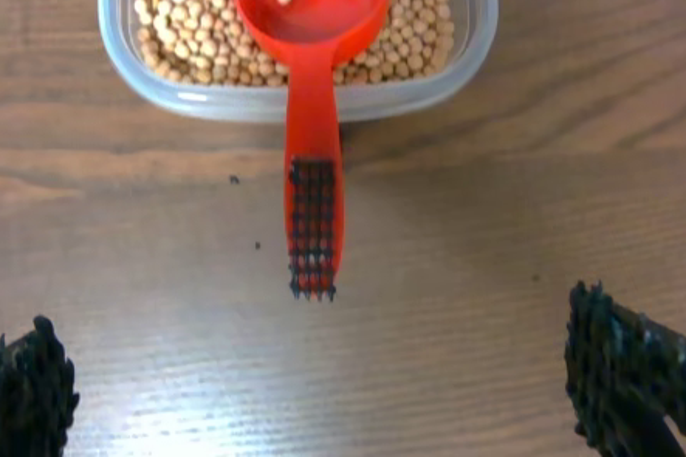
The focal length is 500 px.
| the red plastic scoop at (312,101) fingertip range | 11.0 centimeters. |
